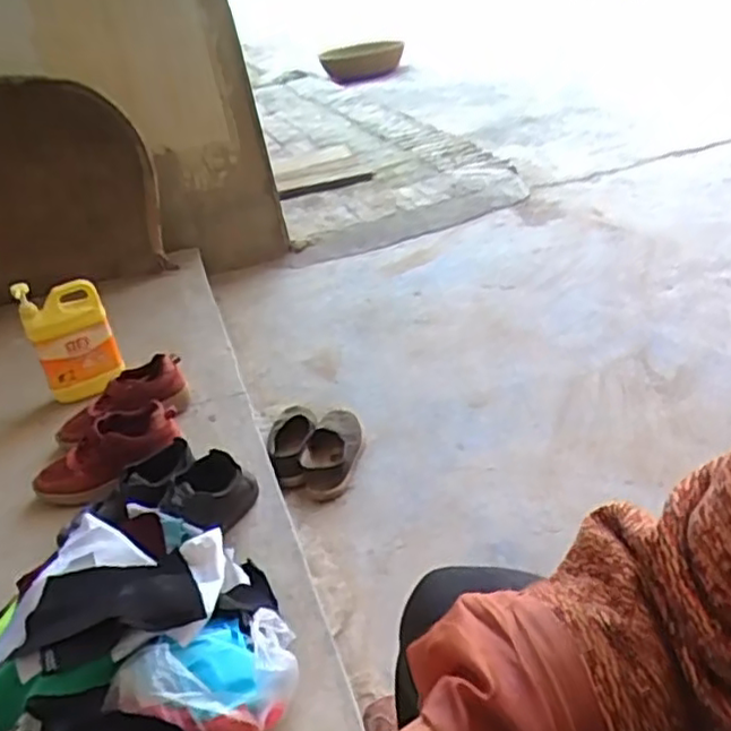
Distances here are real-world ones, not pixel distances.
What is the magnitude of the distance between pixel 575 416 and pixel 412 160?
1532mm

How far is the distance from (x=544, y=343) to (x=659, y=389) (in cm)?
25.8

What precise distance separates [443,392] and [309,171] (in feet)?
4.751

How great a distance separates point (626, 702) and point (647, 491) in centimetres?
89.7

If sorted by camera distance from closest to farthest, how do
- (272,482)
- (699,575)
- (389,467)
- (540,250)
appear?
(699,575), (272,482), (389,467), (540,250)

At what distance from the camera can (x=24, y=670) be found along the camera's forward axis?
75.4 centimetres

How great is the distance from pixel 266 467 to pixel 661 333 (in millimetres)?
849

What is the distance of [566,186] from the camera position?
7.451 ft

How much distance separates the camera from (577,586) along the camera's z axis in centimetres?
38.3

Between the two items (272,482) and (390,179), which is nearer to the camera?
(272,482)

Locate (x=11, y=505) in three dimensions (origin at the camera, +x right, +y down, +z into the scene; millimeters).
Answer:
(-558, 221, 1152)

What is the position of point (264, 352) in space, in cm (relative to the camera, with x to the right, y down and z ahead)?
(-23.0, -3.0, 165.4)

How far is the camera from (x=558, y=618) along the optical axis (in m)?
0.356

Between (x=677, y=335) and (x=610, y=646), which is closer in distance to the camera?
(x=610, y=646)

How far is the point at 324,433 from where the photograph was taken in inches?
50.44

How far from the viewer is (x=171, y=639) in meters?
0.778

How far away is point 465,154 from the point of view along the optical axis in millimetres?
2567

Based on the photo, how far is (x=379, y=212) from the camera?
2.216 meters

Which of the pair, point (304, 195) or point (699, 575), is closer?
point (699, 575)

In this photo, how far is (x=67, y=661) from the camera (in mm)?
739

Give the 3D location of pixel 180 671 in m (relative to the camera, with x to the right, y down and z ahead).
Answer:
(-0.188, 0.312, 0.743)

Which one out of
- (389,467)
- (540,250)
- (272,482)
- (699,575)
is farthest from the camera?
(540,250)

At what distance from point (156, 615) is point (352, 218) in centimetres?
157.9
